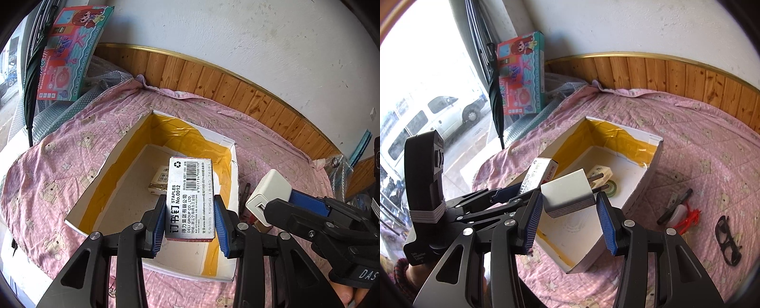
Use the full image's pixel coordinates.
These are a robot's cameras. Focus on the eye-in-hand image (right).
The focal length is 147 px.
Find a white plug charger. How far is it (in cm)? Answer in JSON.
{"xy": [568, 193], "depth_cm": 11.8}
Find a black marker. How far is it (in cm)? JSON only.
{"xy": [672, 208], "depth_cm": 24.6}
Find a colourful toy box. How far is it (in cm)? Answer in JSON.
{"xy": [522, 73], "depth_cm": 68.7}
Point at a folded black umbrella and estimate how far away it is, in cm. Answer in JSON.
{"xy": [496, 95], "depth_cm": 65.2}
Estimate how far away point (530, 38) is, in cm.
58.6
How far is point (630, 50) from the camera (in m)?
0.479
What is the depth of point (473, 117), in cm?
361.6
